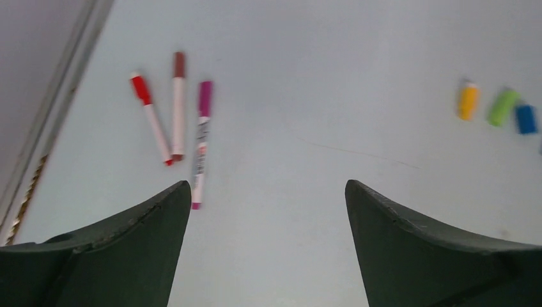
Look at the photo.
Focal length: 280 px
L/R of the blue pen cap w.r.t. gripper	Right.
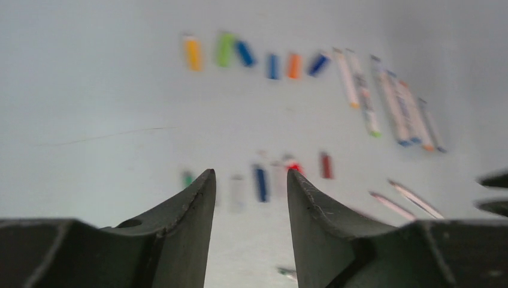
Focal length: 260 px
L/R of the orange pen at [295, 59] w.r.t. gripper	Right.
